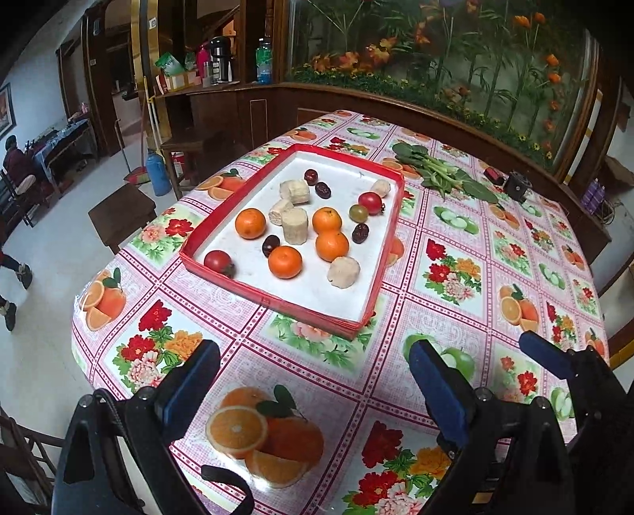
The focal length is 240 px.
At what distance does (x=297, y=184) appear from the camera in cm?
30.1

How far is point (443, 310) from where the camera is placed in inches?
9.48

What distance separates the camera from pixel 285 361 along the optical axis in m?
0.199

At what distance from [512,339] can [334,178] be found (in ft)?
1.162

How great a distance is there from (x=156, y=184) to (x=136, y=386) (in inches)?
71.42

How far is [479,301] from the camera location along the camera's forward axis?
250 mm

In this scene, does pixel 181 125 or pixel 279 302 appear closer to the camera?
pixel 279 302

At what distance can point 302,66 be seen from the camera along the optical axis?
1.042 m

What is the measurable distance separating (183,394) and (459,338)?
0.254 metres

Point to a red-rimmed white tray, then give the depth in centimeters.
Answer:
(277, 303), 20.7 centimeters

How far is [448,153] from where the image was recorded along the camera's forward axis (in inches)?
20.48

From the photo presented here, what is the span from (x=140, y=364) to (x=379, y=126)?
722mm

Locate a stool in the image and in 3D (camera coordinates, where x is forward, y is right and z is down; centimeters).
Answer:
(120, 214), at (71.8, -76.2, -23.2)

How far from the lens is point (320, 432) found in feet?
0.527

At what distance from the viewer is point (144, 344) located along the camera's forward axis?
0.186 metres

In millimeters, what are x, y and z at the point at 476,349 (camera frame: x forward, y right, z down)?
(212, 178, 83)

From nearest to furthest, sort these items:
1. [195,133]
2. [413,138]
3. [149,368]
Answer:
1. [149,368]
2. [413,138]
3. [195,133]

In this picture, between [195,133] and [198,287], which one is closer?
[198,287]

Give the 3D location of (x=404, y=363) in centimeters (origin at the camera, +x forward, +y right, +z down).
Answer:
(20.3, 8.4, 8.4)
